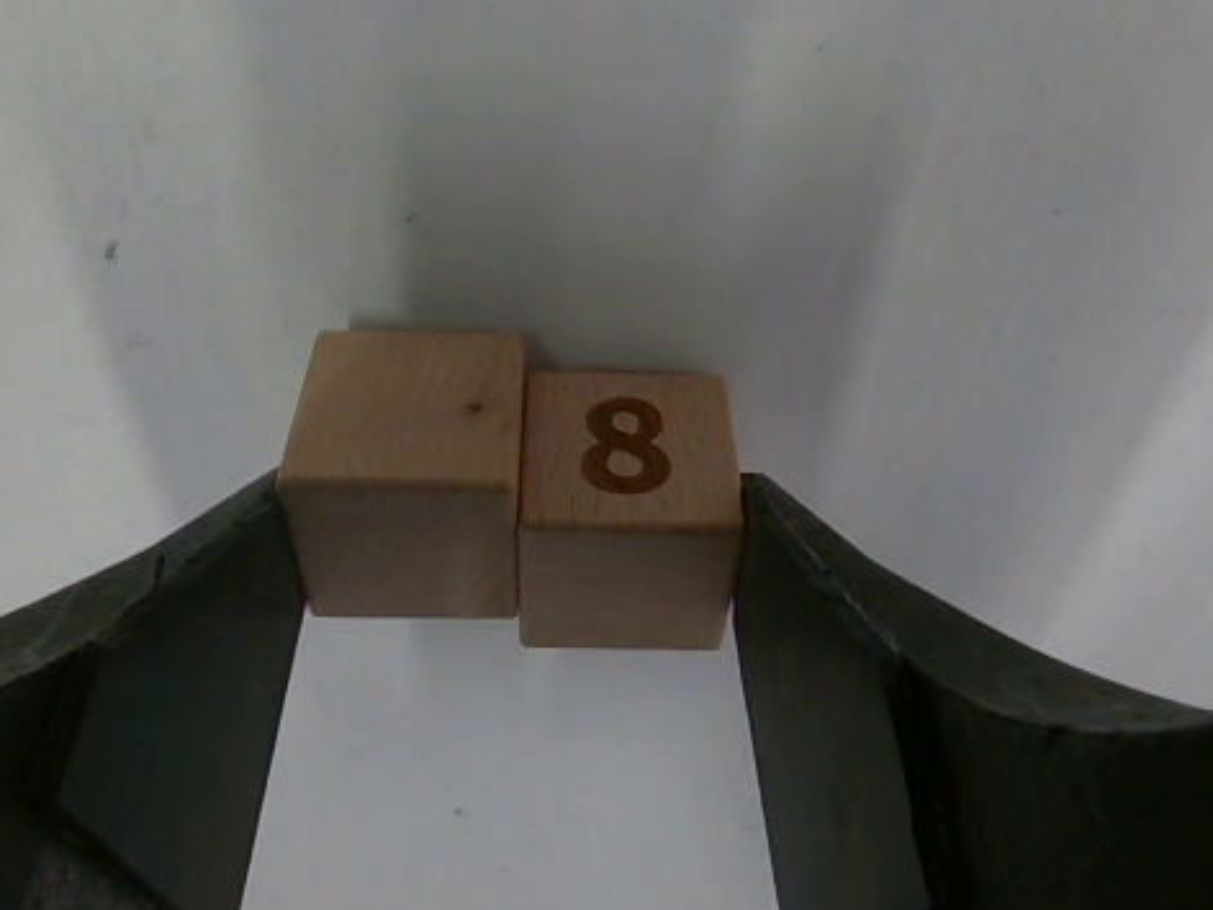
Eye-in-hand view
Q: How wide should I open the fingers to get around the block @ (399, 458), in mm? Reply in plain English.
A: The block @ (399, 458) is roughly 31 mm across.
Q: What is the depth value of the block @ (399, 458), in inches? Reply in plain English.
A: The estimated depth of the block @ (399, 458) from the camera is 5.2 in.
